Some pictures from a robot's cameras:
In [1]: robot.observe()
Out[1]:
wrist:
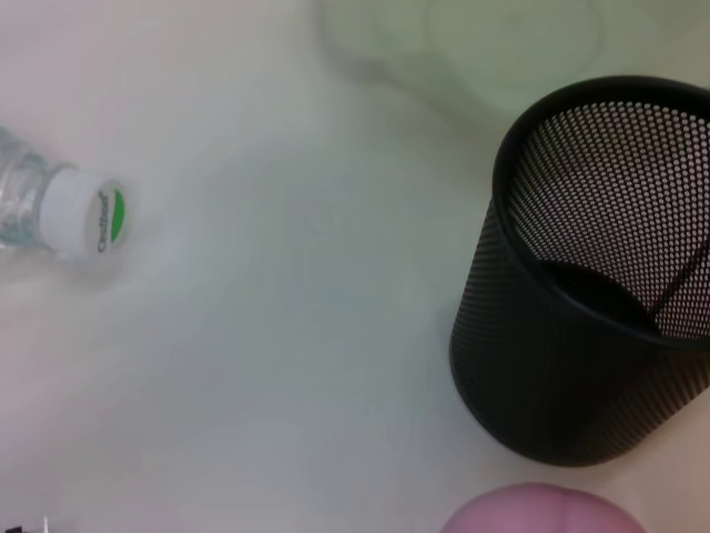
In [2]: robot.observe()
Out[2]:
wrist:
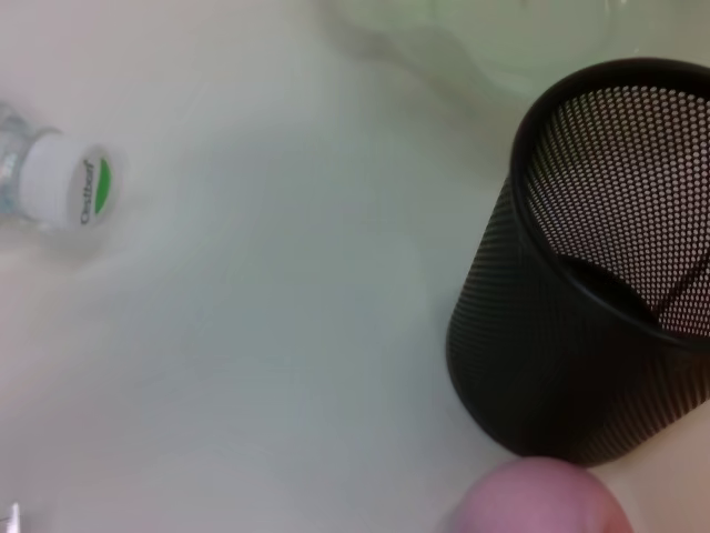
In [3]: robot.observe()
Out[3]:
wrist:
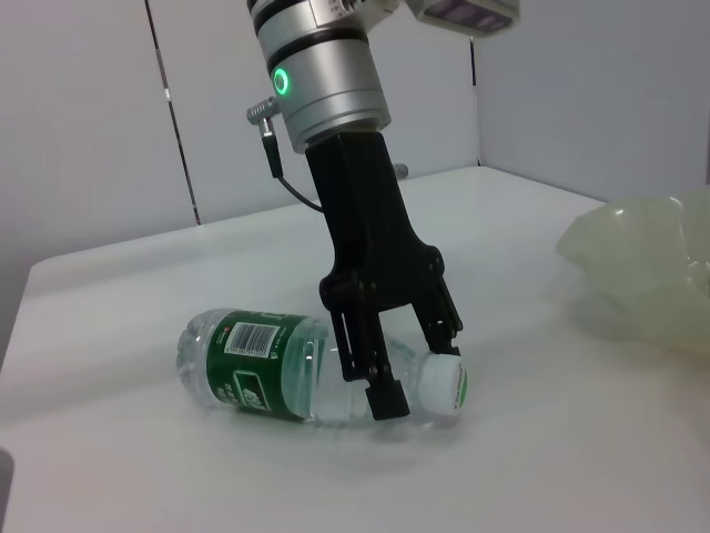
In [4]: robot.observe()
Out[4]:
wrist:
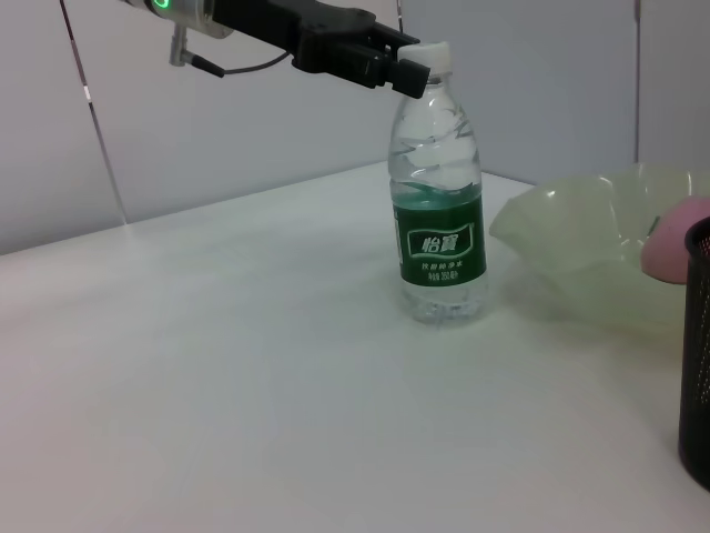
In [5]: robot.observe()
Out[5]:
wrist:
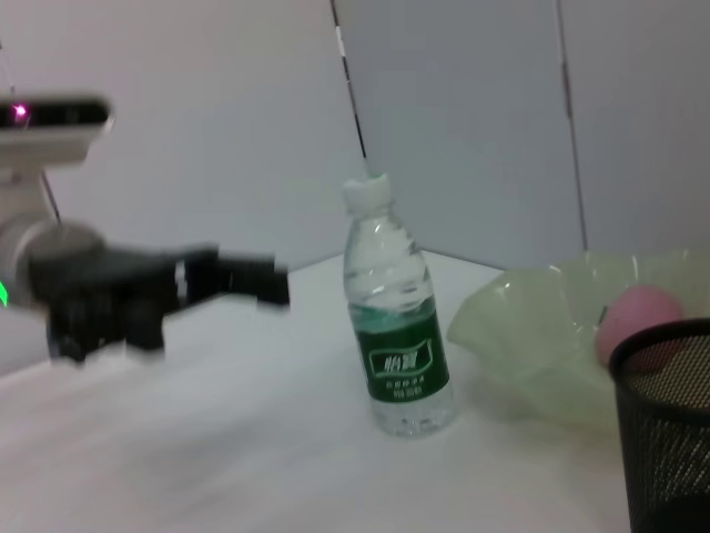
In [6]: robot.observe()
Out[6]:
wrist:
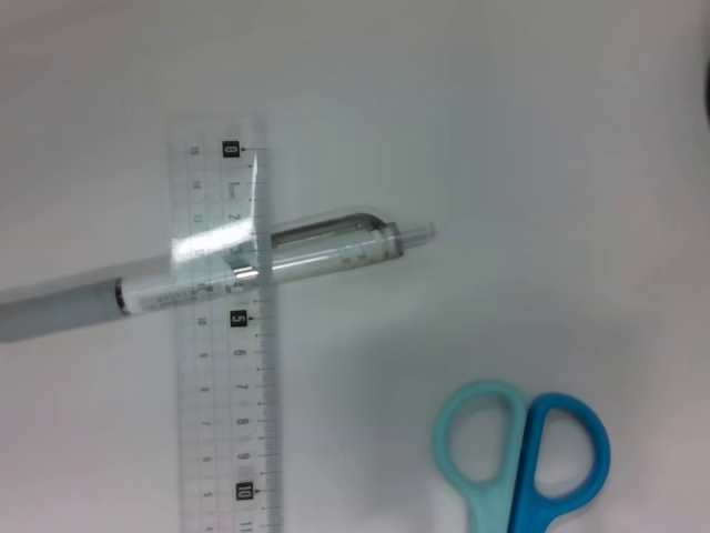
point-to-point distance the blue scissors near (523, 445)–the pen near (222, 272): 0.104 metres
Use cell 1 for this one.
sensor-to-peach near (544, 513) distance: 0.220 metres
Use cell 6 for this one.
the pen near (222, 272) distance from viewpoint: 0.204 metres
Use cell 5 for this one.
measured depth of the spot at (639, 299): 0.475 metres
